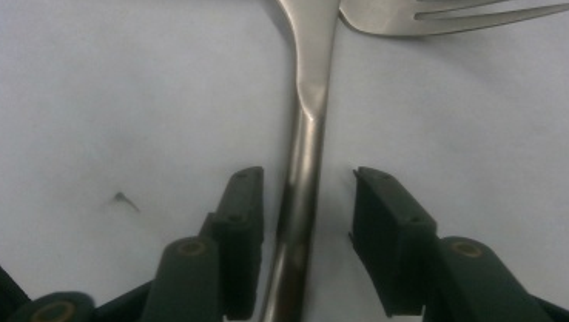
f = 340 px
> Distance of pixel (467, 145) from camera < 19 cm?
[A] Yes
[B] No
[A] Yes
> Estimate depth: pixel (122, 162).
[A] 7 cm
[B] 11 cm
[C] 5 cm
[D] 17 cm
[B] 11 cm
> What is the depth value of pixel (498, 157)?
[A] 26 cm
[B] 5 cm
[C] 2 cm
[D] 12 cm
[D] 12 cm
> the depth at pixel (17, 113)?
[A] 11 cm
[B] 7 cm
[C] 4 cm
[A] 11 cm
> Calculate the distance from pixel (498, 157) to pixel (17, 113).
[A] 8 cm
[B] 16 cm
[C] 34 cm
[B] 16 cm
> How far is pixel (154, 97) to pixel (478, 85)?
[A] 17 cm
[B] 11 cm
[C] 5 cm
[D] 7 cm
[B] 11 cm
